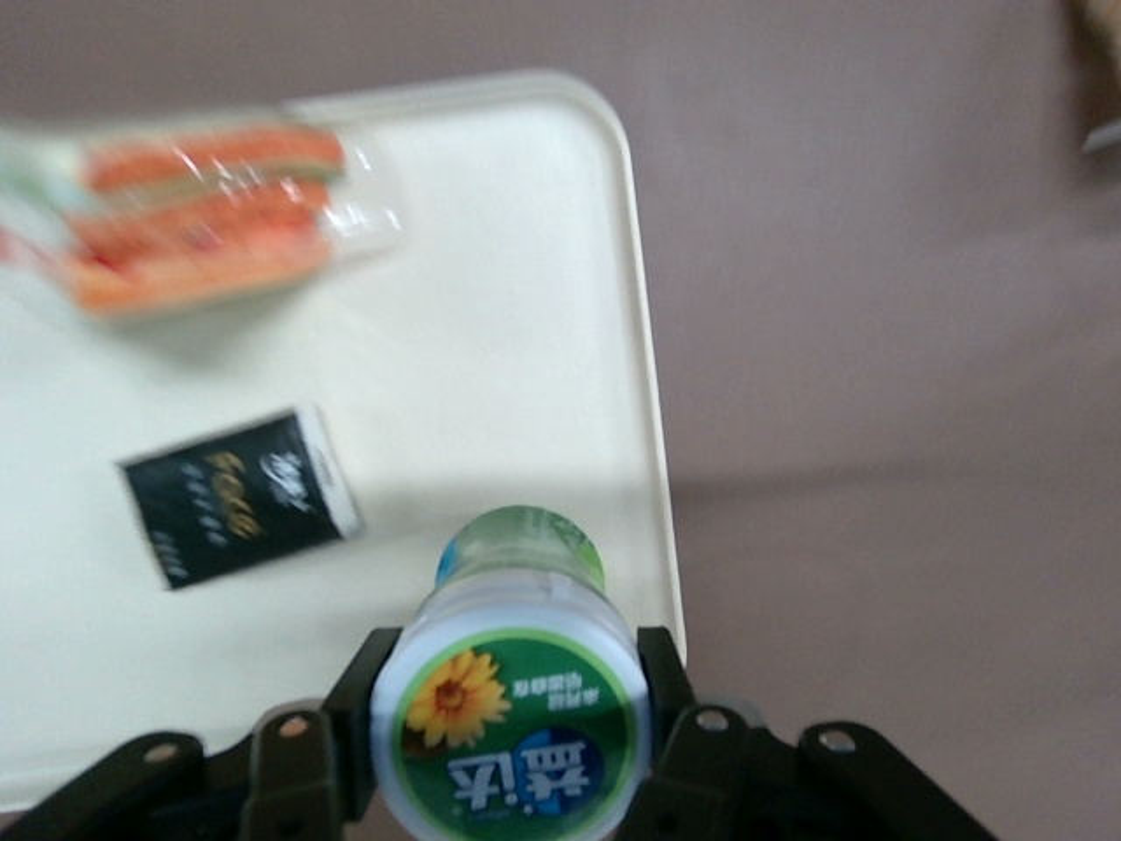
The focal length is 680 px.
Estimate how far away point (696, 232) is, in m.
0.274
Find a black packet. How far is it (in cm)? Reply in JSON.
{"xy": [242, 498], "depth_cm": 25.2}
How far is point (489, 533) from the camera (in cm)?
17.8
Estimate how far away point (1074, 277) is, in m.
0.278
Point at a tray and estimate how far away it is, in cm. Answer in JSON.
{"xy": [473, 363], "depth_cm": 27.7}
